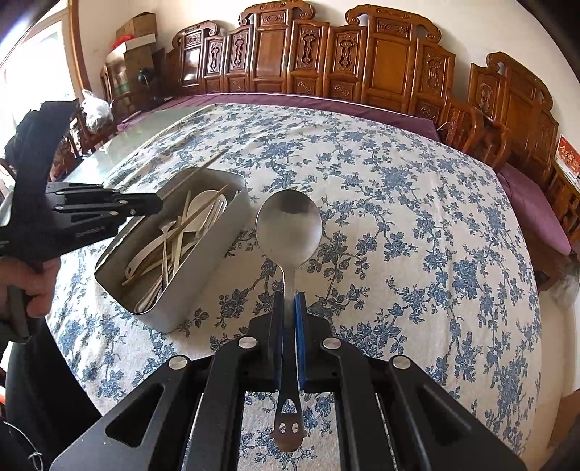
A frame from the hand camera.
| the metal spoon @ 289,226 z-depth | 14.2 centimeters |
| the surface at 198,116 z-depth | 57.4 centimeters |
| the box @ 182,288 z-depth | 19.7 centimeters |
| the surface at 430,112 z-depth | 84.7 centimeters |
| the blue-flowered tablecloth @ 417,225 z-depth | 28.7 centimeters |
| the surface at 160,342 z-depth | 19.4 centimeters |
